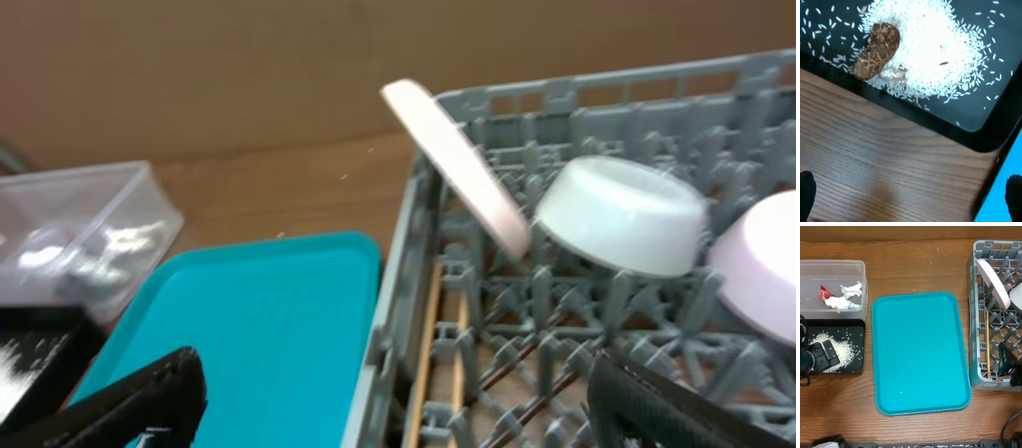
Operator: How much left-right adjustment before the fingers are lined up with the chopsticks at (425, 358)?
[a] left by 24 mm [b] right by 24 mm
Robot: b
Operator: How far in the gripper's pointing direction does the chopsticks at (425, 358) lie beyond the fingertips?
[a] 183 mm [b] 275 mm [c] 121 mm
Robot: a
